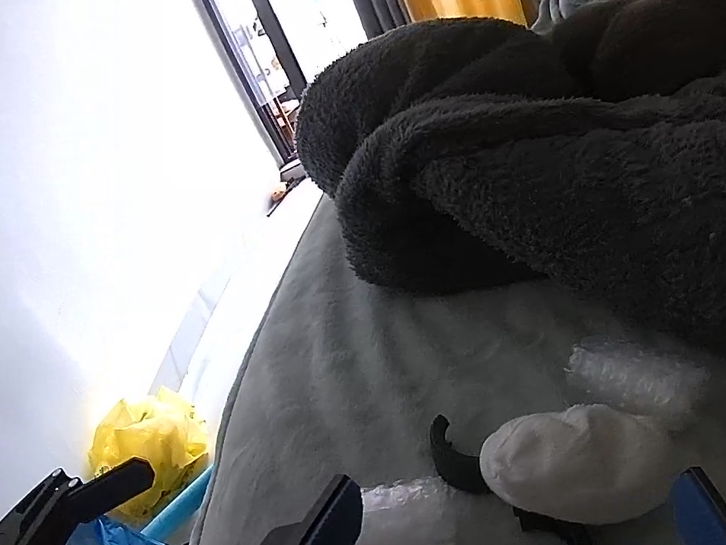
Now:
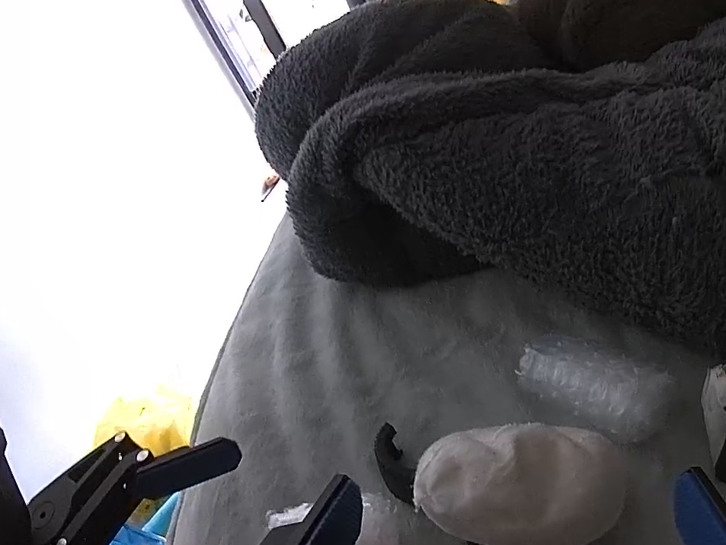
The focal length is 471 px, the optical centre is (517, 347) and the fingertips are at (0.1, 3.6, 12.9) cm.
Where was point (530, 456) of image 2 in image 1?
[601, 430]
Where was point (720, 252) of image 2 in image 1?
out of view
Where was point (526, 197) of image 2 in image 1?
[580, 211]
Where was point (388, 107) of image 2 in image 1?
[451, 122]
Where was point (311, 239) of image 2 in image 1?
[359, 243]
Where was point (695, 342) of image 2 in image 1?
[725, 343]
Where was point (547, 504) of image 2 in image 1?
[616, 472]
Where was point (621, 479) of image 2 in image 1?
[672, 456]
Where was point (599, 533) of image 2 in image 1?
[656, 503]
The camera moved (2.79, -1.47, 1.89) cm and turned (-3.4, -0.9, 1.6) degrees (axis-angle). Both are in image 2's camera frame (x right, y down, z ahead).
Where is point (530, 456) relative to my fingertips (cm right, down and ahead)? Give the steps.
Same point in image 1: (601, 430)
Lens distortion: small
Corrected for the turn = (601, 430) rotated by (3.4, 0.9, -1.6) degrees = (610, 399)
Parallax in x = 610 - 530 = 80 px
Pixels from centre = 610 - 517 = 93 px
Depth = (focal length * move right - pixels from centre * move ahead) / parallax = (471 * 2.79 - 93 * 1.89) / 80 = (1314.09 - 175.77) / 80 = 1138.32 / 80 = 14.2 cm
Right of the camera = (x - centre x) * depth / focal length = (530 - 517) * 14.2 / 471 = 0.4 cm
Down from the camera = (y - centre y) * depth / focal length = (456 - 347) * 14.2 / 471 = 3.3 cm
From the fingertips = (right, down, depth) - fingertips = (0.4, 3.3, 14.2) - (0.1, 3.6, 12.9) = (0.3, -0.3, 1.3) cm
If I closed now, would that point be between the fingertips? maybe
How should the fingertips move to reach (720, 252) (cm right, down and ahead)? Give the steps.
Same point in image 1: out of view, so can't triangulate
Depth ≈ 17.2 cm
Right of the camera ≈ 8.0 cm
Down from the camera ≈ -3.8 cm
From the fingertips = (right, down, depth) - fingertips = (8.0, -3.8, 17.2) - (0.1, 3.6, 12.9) = (7.9, -7.4, 4.3) cm
If I closed now, would that point be between the fingertips? no
